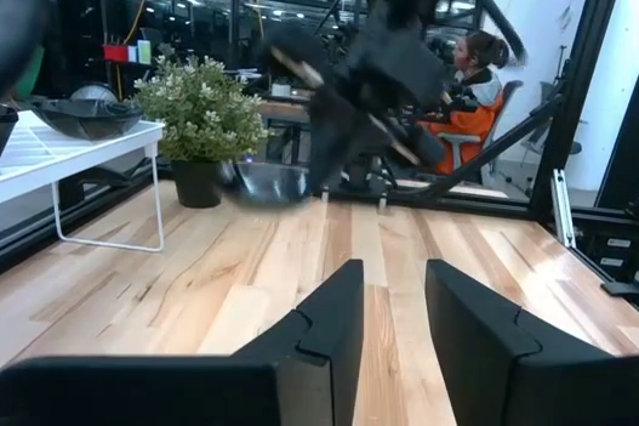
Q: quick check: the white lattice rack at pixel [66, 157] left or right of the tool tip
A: left
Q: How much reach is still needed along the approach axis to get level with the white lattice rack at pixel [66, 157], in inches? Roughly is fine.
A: 7in
